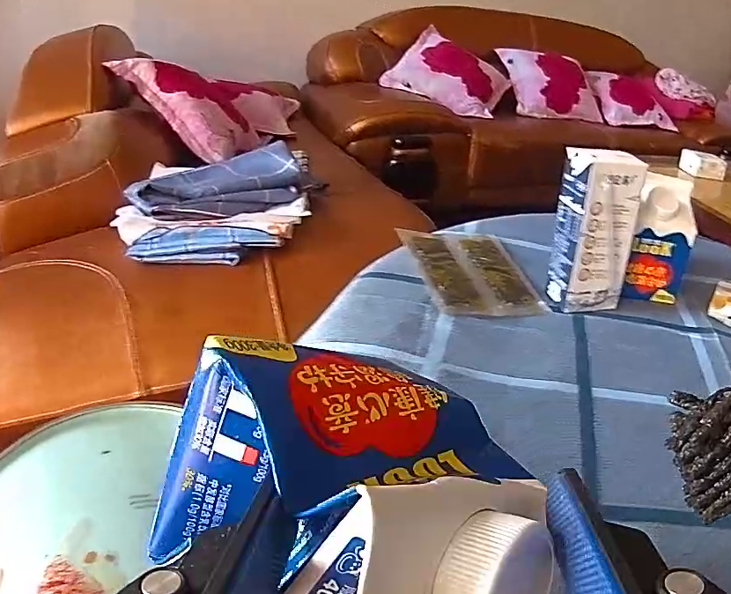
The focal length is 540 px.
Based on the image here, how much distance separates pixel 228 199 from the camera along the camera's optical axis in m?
1.040

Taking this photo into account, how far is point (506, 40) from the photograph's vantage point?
2445mm

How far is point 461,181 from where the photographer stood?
6.608 feet

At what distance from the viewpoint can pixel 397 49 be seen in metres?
2.323

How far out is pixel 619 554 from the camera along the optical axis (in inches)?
2.86

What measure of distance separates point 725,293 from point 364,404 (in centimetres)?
43.9

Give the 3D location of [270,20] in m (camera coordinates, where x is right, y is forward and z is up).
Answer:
(-0.487, 2.404, 1.355)

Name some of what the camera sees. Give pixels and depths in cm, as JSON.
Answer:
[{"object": "small snack pack", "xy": [729, 305], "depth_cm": 40.6}, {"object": "round table", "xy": [596, 382], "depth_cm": 34.7}, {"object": "white carton", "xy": [587, 231], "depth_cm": 39.1}, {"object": "blue carton", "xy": [663, 250], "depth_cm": 42.4}]

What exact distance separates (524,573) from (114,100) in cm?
154.3

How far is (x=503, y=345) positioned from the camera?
14.90 inches

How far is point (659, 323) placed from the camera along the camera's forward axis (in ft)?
1.351

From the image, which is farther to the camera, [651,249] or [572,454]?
[651,249]

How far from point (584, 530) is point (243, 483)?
78mm

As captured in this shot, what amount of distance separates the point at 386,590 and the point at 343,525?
0.015 metres

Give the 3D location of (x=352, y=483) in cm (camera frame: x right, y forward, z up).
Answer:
(-0.3, 11.0, -3.9)

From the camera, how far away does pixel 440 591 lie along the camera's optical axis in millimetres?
86

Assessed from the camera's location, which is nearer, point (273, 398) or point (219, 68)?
point (273, 398)

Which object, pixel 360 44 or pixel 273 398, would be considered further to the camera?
pixel 360 44
